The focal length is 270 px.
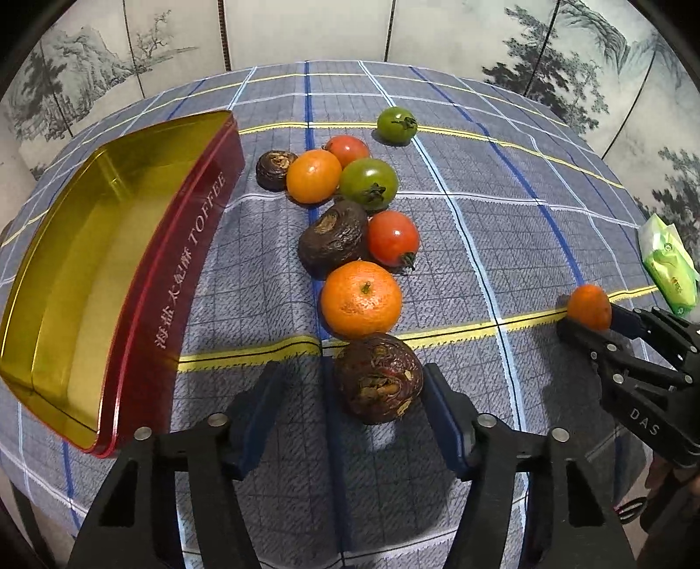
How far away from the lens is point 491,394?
12.5 cm

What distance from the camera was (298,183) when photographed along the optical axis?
0.16 meters

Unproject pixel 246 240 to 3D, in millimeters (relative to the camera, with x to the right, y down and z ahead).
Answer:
(-65, -34, 155)

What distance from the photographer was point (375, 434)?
0.372 feet

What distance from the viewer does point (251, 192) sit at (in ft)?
0.57

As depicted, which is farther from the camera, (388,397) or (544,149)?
(544,149)

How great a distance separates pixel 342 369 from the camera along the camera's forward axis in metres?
0.11

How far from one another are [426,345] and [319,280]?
0.07 metres

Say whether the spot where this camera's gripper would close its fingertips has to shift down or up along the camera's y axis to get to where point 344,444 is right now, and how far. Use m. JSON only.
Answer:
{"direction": "down", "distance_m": 0.034}

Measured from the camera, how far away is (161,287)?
106 mm

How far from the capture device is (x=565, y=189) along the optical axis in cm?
23.2

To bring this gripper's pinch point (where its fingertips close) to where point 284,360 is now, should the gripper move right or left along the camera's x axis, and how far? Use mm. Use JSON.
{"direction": "left", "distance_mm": 32}

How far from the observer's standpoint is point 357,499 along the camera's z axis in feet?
0.32

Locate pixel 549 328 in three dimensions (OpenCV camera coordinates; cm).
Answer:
(13.5, 2.2, 14.5)

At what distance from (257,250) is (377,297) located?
79 mm

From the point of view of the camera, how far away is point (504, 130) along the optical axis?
281mm

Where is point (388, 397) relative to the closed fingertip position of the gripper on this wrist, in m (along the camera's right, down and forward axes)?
(0.015, 0.005, -0.031)

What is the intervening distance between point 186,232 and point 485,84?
2.231 feet

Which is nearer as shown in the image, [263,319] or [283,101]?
[263,319]

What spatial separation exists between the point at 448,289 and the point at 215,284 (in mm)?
138

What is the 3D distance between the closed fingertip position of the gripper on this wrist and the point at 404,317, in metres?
0.04

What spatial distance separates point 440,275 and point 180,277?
15.0 centimetres

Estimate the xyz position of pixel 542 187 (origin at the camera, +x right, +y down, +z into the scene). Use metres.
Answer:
(0.210, -0.118, 0.221)

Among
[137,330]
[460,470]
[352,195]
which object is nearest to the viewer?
[460,470]

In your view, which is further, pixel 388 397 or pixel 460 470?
pixel 388 397

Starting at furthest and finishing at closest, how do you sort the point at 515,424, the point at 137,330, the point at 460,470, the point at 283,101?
the point at 283,101
the point at 515,424
the point at 137,330
the point at 460,470

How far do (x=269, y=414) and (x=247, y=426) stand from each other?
17 mm
